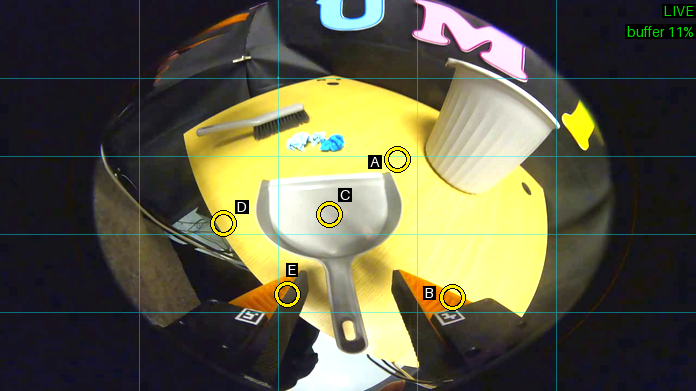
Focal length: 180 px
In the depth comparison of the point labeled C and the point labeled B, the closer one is the point labeled B.
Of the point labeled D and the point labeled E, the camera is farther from the point labeled D.
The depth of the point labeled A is 0.337 meters.
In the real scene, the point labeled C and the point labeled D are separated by 0.181 meters, point to point.
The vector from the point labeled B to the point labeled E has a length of 0.116 meters.
